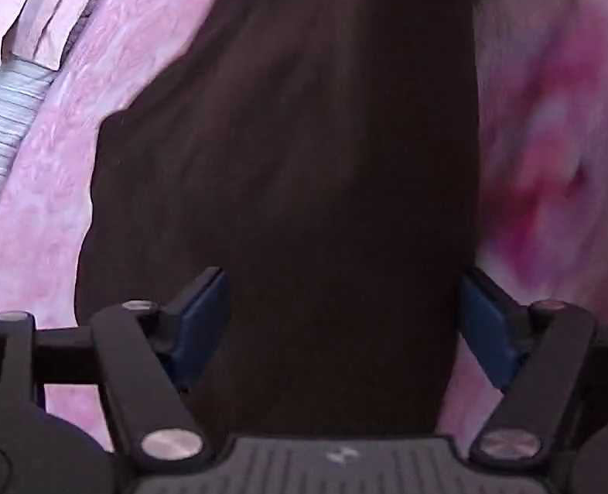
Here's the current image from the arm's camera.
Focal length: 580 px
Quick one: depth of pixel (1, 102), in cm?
approx. 79.3 centimetres
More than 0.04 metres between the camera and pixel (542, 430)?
yes
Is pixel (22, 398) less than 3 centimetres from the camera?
no
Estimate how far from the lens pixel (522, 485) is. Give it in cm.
approx. 5.6 centimetres
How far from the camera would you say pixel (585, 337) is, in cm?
approx. 8.5 centimetres
